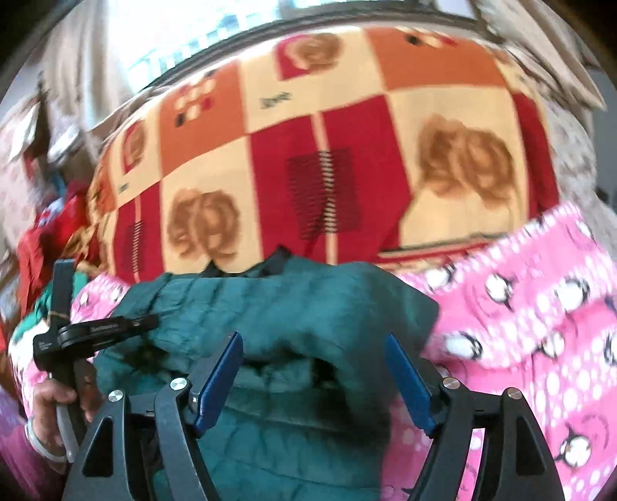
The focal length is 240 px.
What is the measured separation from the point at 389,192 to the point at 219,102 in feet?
1.209

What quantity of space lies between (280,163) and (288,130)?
6.0 centimetres

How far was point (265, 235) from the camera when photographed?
381mm

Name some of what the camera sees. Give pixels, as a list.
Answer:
- bright window [216, 34]

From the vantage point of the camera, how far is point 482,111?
243 millimetres

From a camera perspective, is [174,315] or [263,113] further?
[263,113]

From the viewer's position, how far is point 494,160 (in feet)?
0.878

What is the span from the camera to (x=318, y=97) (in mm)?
315

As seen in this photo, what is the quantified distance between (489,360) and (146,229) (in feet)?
2.275

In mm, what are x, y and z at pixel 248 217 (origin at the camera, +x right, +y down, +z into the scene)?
(-104, -93, 386)

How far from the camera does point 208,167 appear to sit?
0.392 metres

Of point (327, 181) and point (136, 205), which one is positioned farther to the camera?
point (136, 205)

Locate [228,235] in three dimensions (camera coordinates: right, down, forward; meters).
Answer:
(-0.144, -0.066, 0.400)

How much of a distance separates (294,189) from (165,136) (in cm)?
36.3

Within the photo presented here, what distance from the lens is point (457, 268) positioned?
0.963 feet

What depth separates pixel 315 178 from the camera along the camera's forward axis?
348mm

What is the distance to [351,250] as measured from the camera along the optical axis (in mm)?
348
